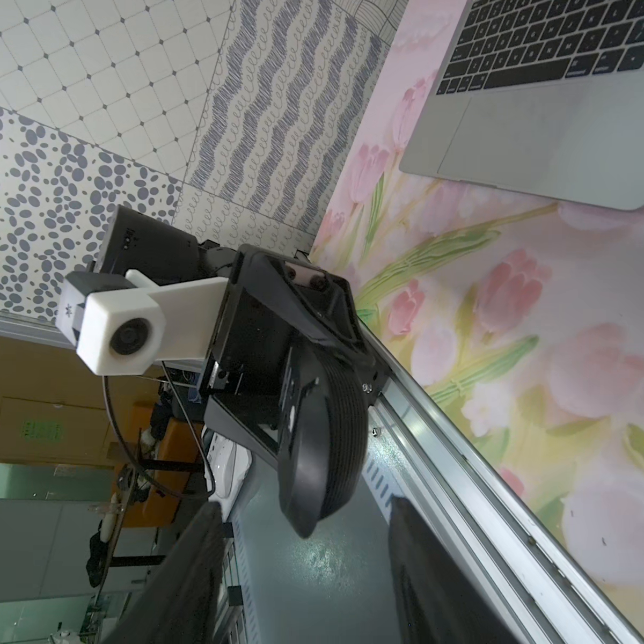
Distance from the fingertips to the laptop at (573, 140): 35.3 cm.
